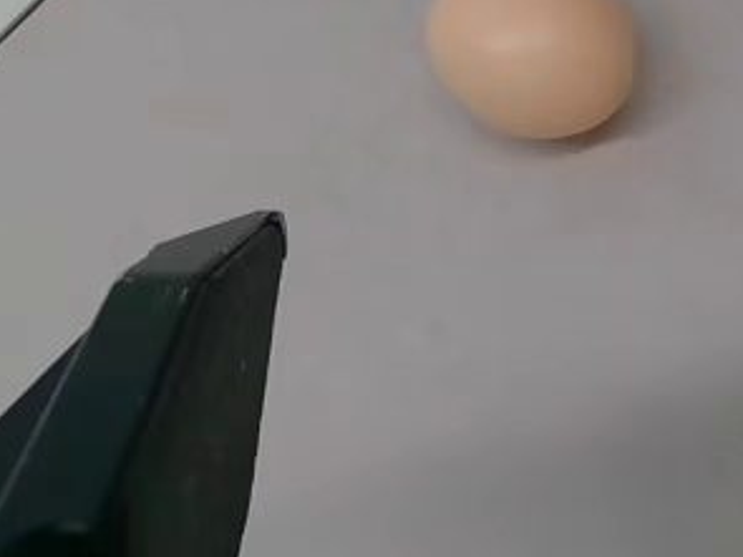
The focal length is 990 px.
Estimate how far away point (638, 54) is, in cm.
22.6
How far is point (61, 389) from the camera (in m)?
0.07
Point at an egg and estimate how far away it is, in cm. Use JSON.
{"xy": [530, 41], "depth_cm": 20.3}
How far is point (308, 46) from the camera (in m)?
0.26
